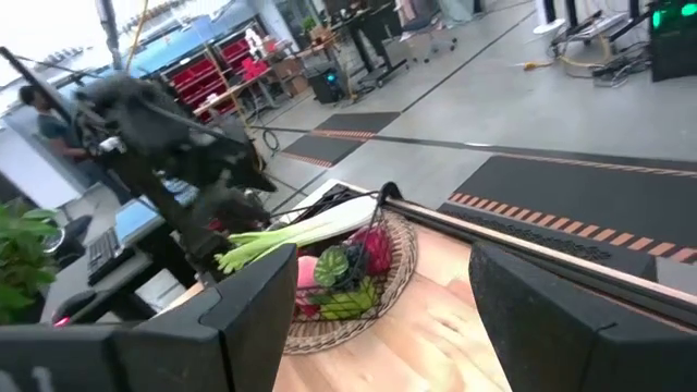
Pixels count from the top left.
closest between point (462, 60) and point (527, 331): Point (527, 331)
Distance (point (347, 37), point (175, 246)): 5.14 meters
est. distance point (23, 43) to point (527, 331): 5.57 meters
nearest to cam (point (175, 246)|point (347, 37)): Point (175, 246)
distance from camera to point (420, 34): 5.93 meters
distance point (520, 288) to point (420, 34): 6.55 meters
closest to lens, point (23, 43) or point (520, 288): Point (520, 288)
